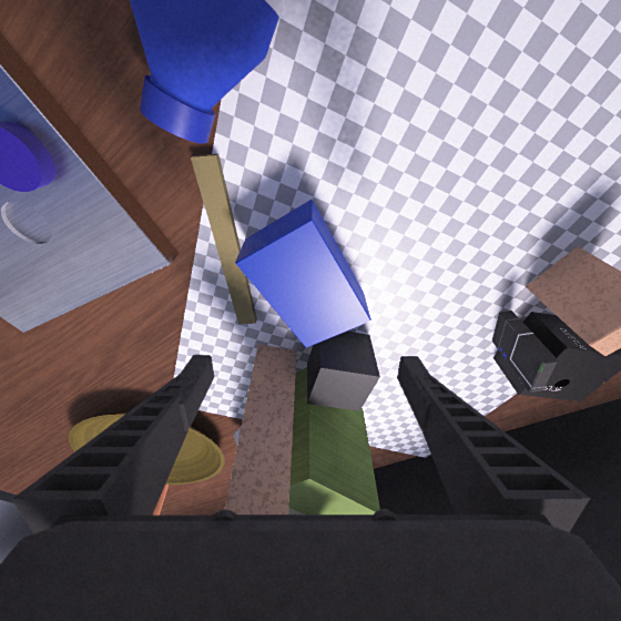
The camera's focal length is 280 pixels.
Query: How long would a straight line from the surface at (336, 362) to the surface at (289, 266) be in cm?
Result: 9.0 cm
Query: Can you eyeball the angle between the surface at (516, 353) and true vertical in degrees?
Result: 0 deg
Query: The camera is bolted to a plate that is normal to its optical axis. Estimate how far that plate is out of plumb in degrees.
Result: 52 deg
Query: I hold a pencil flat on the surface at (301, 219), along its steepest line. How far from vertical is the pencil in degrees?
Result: 1 deg
